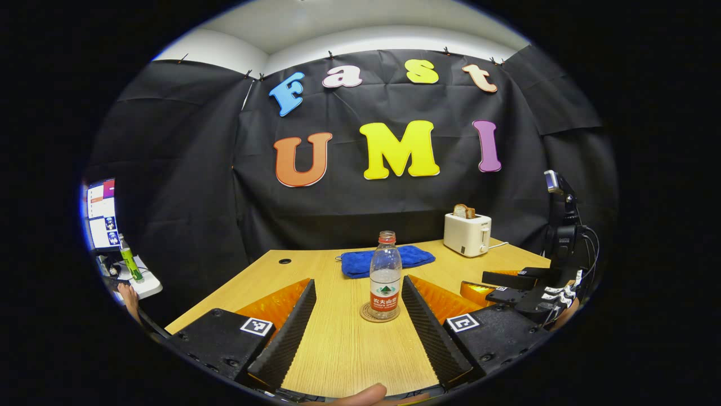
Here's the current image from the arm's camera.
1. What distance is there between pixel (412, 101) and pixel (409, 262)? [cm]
about 80.1 centimetres
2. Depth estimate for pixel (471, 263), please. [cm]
about 49.1 centimetres
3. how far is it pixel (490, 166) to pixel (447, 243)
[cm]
about 45.8 centimetres
